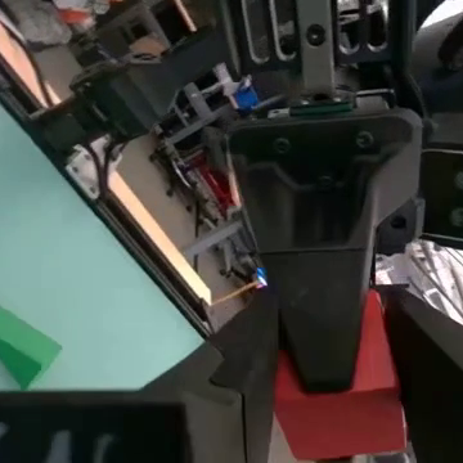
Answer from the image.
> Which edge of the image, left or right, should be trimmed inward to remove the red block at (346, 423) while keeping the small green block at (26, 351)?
right
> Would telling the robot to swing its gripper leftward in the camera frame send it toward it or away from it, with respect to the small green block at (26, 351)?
toward it
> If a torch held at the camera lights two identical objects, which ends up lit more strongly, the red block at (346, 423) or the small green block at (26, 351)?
the red block
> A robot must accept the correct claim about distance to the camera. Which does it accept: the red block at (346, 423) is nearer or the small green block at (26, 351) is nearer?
the red block is nearer
